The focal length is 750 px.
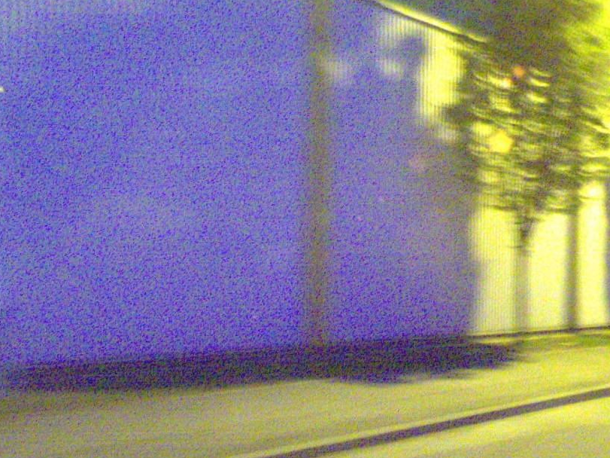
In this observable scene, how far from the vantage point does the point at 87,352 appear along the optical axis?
943 centimetres

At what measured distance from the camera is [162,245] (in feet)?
33.5

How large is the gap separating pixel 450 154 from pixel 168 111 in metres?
6.35

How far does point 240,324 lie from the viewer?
1108cm

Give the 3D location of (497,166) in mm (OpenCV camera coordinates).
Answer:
(3302, -1035, 13029)

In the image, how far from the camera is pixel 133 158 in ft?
32.7

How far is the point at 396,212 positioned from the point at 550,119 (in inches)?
117

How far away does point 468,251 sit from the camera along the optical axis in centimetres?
1488

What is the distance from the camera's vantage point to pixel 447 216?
47.4 ft

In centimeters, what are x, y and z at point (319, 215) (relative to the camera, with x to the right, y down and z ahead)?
(22, -21, 1206)

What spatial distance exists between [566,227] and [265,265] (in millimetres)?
8955

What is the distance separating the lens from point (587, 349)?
1391 cm

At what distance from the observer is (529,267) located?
16.3 metres

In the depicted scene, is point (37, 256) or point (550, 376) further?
point (550, 376)

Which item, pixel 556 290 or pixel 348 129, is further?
pixel 556 290

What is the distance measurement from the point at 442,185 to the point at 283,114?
4067 mm

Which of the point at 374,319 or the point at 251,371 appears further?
the point at 374,319

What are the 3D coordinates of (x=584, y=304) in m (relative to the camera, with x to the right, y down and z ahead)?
(6.63, 1.73, 17.84)

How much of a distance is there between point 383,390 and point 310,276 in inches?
137

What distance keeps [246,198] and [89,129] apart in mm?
2619

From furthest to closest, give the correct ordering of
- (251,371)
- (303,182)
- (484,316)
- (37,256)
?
(484,316) > (303,182) > (251,371) > (37,256)

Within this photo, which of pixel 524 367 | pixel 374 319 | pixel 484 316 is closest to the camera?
pixel 524 367

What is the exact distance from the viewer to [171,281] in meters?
10.3
